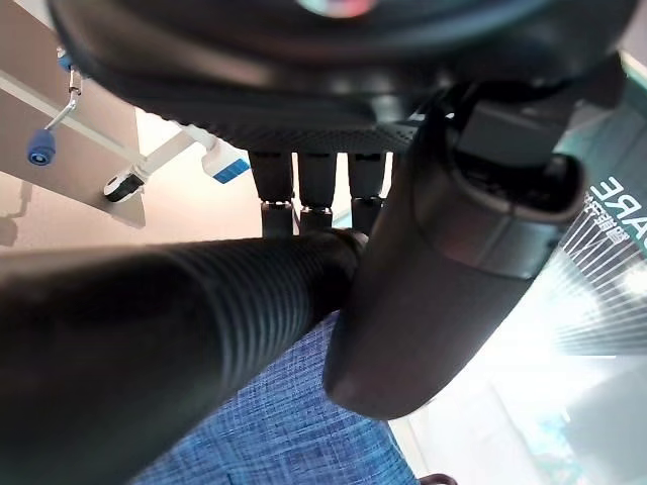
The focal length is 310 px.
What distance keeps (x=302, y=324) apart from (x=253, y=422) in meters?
0.156

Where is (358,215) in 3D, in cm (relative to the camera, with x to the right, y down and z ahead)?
(1.0, -1.9, 15.0)

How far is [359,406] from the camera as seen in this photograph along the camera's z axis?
71 mm

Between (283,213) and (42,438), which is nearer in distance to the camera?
(42,438)

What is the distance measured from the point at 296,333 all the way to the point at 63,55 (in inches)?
31.08

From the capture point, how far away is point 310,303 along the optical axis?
66 millimetres

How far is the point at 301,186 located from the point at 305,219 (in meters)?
0.016

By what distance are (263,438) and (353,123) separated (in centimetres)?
18.9

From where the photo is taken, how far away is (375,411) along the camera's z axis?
71 mm

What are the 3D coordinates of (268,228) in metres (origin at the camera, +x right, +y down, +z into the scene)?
(-0.032, -0.012, 0.141)

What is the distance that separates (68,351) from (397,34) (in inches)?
2.14

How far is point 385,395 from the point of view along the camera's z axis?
67mm

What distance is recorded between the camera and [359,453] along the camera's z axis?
0.521 ft

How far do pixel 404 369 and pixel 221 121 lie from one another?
0.061 meters

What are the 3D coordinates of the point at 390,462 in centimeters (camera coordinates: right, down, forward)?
(2.8, 10.8, 15.9)

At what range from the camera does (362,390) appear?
6.8 cm

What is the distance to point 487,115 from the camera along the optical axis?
0.146 ft

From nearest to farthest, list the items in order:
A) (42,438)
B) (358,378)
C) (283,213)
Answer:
1. (42,438)
2. (358,378)
3. (283,213)

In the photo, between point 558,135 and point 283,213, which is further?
point 283,213

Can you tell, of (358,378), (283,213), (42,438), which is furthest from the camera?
(283,213)

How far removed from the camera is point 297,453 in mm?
174

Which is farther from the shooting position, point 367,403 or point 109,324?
point 367,403

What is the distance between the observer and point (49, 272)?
0.035m
